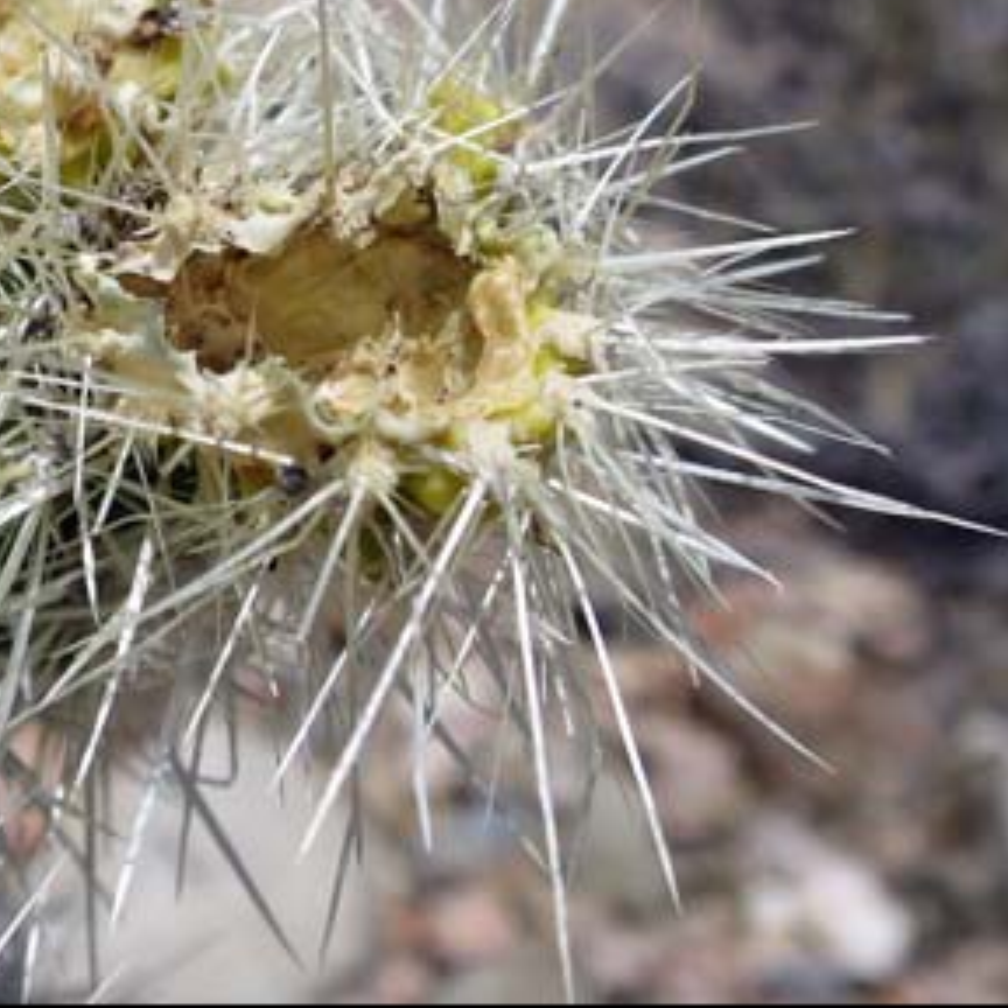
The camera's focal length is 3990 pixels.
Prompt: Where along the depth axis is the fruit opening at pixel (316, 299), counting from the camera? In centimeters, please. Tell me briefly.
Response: 19.4 cm or so.

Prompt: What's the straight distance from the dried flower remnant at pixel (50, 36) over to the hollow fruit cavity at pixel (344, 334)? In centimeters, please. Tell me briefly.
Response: 2.3 cm

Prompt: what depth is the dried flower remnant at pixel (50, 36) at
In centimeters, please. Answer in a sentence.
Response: The depth is 20.2 cm.

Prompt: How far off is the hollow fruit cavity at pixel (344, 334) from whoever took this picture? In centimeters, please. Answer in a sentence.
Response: It's about 19.4 cm away.

